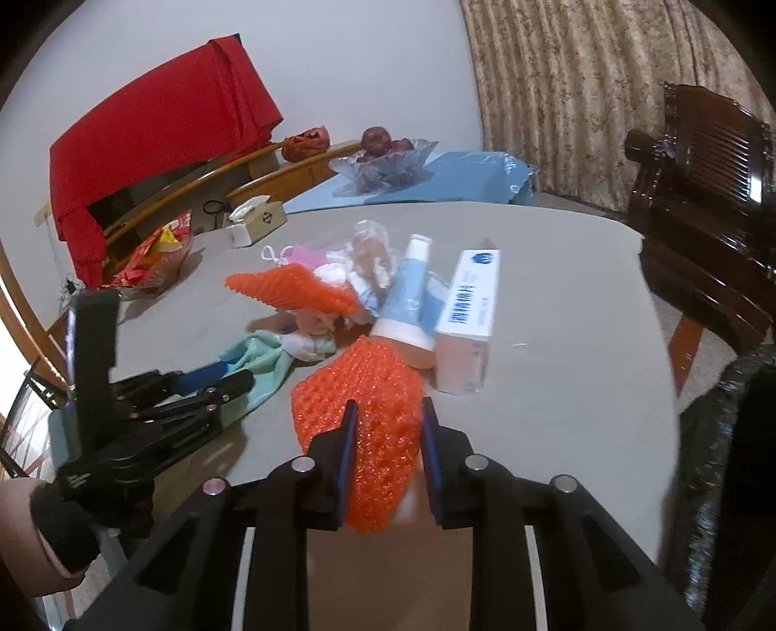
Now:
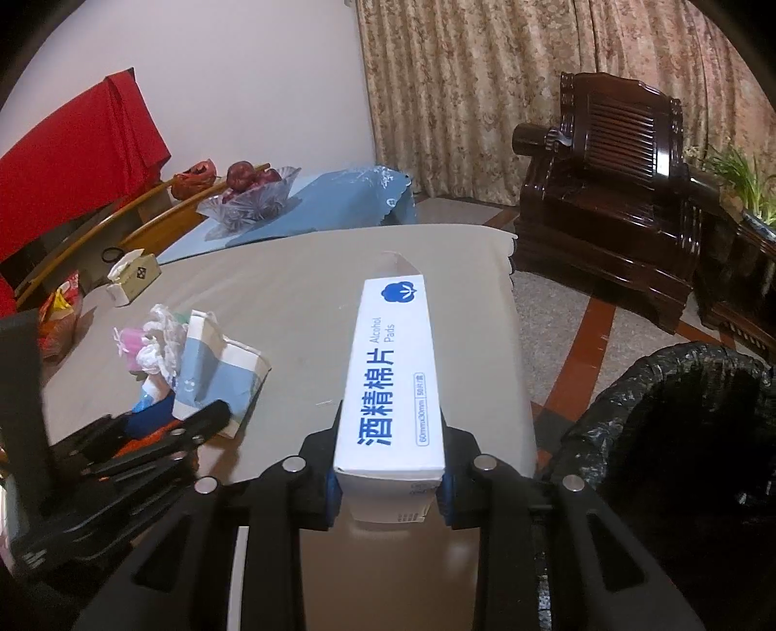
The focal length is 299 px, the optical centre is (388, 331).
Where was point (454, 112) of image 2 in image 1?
[562, 109]
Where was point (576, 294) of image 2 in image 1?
[670, 308]
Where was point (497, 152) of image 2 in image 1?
[603, 154]
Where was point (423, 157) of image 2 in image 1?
[531, 151]
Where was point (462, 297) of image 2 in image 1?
[616, 277]
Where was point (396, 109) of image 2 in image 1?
[506, 100]
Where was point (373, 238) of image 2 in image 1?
[524, 214]
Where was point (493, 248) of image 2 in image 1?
[628, 244]
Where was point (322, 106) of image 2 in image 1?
[432, 89]
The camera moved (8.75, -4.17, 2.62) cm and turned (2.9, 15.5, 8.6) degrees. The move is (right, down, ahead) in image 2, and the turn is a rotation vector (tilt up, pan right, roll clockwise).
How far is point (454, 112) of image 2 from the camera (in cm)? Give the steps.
Match in image 1: (562, 109)
Lens distortion: too large to triangulate
Depth ≈ 162.9 cm
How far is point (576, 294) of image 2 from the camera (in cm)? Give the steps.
Match in image 1: (670, 308)
Lens distortion: too large to triangulate
Depth ≈ 102.4 cm
